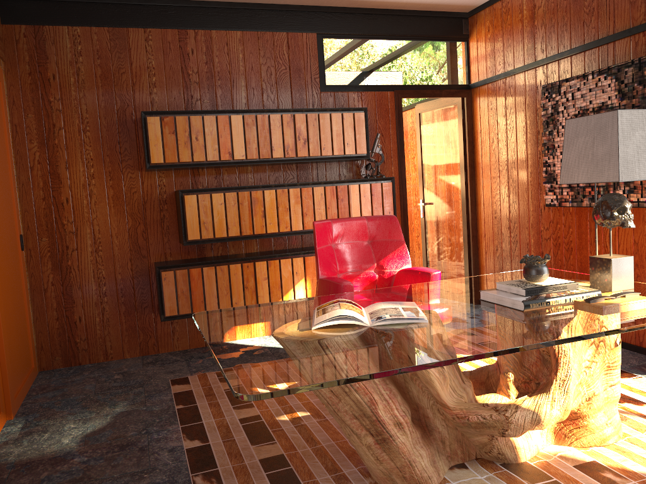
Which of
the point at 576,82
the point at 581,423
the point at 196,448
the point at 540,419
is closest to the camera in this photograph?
the point at 540,419

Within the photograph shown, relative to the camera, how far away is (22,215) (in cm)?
383

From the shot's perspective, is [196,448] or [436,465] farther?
[196,448]

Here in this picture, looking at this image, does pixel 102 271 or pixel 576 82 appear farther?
pixel 102 271

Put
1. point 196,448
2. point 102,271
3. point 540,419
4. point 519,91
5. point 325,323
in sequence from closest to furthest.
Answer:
point 325,323, point 540,419, point 196,448, point 102,271, point 519,91

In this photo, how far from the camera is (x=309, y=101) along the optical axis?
4.44m

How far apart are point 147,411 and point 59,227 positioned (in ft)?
5.30

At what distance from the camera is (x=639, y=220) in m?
3.40

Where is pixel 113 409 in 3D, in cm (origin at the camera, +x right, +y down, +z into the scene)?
(-116, 93, 311)

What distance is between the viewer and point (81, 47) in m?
3.88

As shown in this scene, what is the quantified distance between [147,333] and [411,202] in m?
3.22

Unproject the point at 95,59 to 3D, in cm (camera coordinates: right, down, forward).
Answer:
(-159, -128, 392)

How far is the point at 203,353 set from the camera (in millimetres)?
4105

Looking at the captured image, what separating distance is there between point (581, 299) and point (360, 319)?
2.71 ft

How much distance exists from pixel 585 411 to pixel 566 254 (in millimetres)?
1943

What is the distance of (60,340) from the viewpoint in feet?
13.0

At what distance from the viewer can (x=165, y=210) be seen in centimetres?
414

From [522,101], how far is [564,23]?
64cm

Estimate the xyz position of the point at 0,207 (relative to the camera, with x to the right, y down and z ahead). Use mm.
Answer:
(-1909, -204, 3316)

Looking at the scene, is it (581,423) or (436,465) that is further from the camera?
(581,423)

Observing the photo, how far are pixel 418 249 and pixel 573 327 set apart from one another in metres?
4.27

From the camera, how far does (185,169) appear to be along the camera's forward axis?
416cm

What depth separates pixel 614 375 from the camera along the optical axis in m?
2.37
